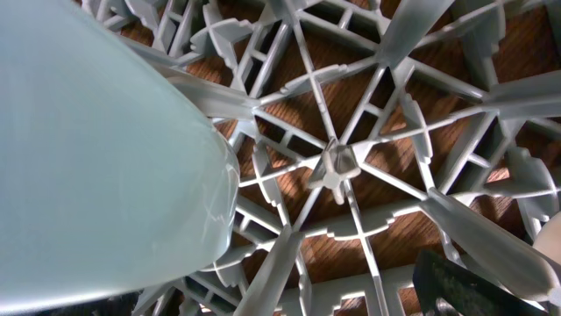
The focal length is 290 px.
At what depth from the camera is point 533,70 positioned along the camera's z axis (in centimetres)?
12.7

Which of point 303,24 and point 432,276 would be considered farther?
point 303,24

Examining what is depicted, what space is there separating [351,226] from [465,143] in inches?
2.59

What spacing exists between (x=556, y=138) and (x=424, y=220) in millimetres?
68

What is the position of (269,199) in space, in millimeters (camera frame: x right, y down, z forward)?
(-4, 22, 146)

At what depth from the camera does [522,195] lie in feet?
0.407

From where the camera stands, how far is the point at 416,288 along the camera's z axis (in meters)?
0.094

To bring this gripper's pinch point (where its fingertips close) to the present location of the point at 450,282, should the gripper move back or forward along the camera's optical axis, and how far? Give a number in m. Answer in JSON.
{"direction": "back", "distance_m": 0.019}

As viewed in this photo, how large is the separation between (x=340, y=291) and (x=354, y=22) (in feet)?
0.448

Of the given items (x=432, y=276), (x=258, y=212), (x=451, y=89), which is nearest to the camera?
(x=432, y=276)

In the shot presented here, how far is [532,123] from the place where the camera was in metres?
0.130

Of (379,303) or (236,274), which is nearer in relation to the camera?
(379,303)

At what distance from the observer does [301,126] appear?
0.147 m

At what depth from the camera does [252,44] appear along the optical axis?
0.141 metres

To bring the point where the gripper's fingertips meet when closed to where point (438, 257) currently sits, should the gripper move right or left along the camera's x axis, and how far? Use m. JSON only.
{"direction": "right", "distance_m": 0.047}

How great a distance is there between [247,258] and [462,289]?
0.115 metres

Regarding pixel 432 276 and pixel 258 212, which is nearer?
pixel 432 276

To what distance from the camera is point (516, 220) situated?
136mm

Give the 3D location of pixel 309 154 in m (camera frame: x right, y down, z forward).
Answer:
(0.016, -0.001, 0.146)

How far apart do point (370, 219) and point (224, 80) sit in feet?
0.345

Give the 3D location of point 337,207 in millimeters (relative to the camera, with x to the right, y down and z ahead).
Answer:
(32, 27, 151)

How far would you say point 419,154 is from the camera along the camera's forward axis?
5.23 inches

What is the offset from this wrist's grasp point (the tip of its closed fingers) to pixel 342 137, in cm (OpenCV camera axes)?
(3.2, -4.5, 4.4)

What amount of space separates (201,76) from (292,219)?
92mm

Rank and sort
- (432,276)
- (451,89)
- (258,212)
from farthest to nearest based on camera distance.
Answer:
(258,212) > (451,89) > (432,276)

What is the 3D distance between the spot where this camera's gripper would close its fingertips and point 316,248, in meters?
0.067

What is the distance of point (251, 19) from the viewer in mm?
148
